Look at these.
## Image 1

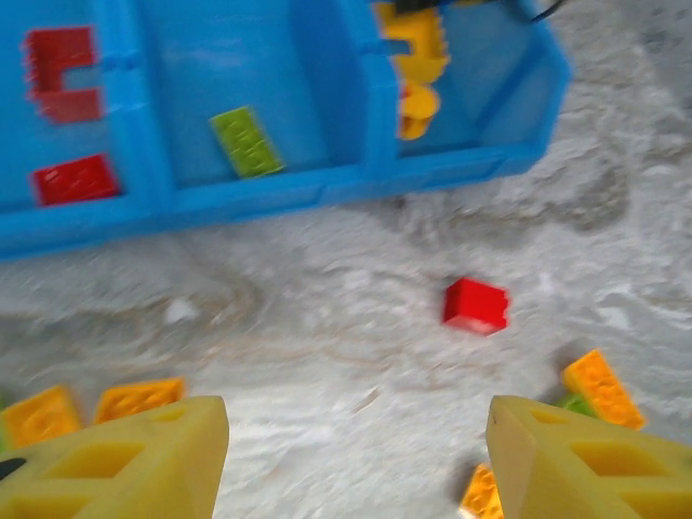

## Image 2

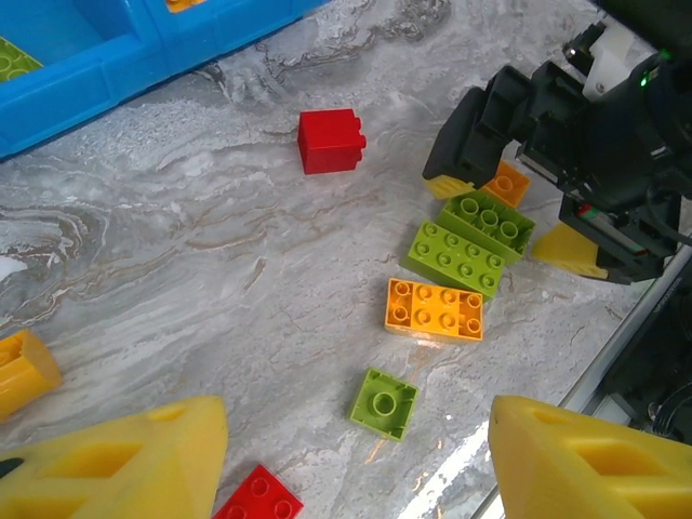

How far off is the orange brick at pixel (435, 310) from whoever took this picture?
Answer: 26.8 cm.
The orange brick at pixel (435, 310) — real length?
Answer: 6.2 cm.
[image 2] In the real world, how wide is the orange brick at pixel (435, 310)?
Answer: 3.3 cm.
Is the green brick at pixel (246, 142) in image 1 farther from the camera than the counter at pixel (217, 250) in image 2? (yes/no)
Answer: Yes.
